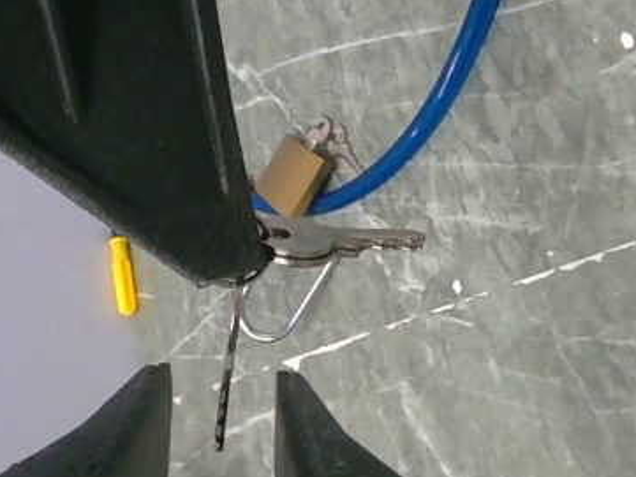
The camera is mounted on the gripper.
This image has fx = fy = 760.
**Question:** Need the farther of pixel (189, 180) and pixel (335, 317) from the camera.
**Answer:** pixel (335, 317)

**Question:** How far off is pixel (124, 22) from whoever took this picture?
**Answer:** about 116 millimetres

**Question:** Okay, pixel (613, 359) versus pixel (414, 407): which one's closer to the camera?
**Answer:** pixel (613, 359)

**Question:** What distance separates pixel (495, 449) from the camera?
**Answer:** about 383 millimetres

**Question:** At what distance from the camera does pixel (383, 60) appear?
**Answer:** about 470 millimetres

